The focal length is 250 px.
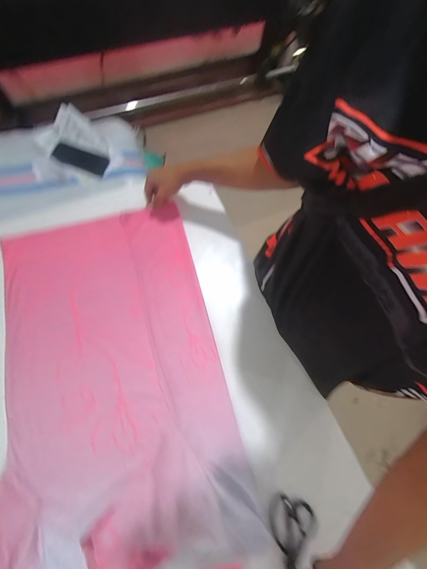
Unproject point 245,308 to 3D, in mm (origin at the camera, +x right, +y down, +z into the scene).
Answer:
(73, 56, 577)

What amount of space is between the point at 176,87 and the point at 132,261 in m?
1.69

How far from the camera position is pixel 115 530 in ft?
1.38

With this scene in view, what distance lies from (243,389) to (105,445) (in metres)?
0.29

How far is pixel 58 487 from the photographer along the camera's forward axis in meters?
0.45

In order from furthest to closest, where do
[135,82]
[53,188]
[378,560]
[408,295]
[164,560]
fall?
1. [135,82]
2. [53,188]
3. [164,560]
4. [378,560]
5. [408,295]

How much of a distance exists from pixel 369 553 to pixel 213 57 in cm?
214.7

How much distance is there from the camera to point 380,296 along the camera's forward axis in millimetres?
219

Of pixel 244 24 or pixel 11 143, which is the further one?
pixel 244 24

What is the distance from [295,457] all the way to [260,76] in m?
2.22

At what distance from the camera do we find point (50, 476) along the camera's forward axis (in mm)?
451

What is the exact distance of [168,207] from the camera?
0.61 metres

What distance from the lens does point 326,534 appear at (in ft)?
1.45

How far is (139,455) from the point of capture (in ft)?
1.54

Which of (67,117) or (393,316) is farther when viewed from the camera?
(67,117)

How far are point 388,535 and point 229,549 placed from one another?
0.833 ft

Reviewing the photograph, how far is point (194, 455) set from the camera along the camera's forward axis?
46.9 cm

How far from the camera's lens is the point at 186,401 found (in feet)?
1.67

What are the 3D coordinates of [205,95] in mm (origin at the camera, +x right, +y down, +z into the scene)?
(-59, -1349, 1788)

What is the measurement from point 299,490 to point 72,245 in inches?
27.66

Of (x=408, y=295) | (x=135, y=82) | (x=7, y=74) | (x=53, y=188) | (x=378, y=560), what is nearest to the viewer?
(x=408, y=295)

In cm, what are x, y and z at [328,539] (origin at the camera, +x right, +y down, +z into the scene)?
(20.0, 44.5, 43.6)

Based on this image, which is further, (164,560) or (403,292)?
(164,560)
